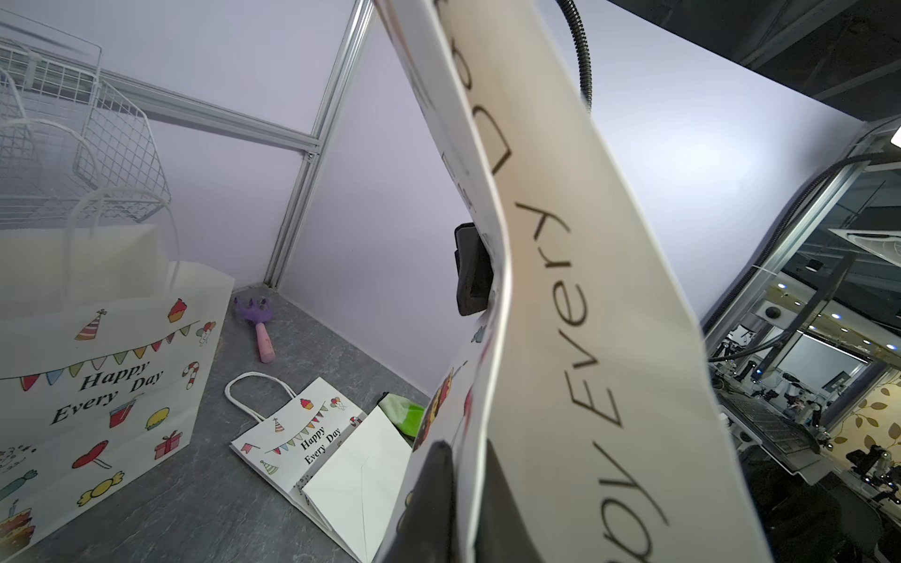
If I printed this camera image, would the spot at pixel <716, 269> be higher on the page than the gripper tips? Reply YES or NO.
YES
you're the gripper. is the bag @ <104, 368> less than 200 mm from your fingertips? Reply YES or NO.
NO
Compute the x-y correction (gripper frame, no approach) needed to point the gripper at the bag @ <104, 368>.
336 mm left, then 122 mm down
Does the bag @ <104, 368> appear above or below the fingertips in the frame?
above
